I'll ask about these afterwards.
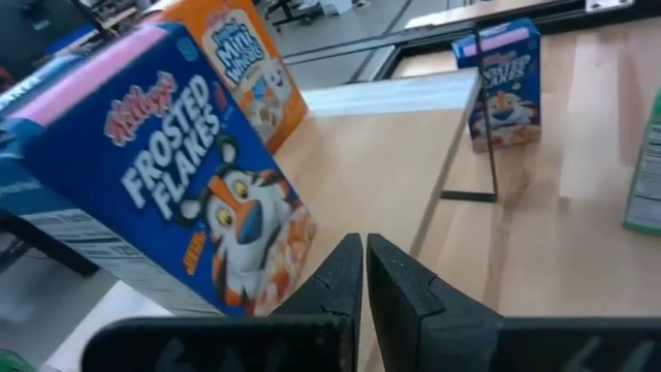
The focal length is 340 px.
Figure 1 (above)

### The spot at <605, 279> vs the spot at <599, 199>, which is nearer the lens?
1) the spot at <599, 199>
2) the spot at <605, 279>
2

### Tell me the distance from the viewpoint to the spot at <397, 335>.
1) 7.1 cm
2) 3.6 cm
1

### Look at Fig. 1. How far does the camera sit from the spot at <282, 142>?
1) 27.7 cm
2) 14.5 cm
1

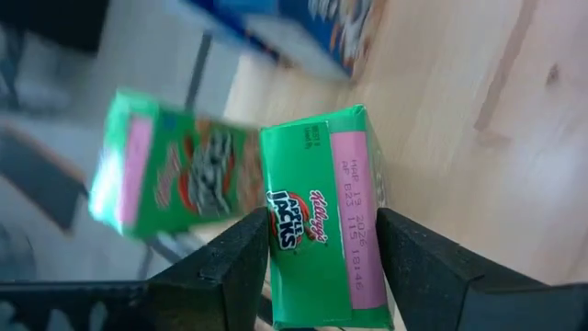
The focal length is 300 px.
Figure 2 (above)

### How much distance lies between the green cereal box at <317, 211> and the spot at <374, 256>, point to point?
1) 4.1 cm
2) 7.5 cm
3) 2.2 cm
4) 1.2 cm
3

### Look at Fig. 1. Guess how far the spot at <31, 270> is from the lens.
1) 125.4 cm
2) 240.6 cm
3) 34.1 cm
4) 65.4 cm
2

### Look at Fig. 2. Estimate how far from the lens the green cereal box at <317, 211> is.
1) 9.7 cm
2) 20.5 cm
1

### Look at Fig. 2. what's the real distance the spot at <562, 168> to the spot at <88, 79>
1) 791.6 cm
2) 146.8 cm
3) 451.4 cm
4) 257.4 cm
4

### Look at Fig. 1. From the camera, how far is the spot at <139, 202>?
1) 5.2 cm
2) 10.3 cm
2

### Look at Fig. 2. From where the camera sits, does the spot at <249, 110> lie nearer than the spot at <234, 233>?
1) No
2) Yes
1

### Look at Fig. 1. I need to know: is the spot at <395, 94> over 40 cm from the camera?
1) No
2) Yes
1

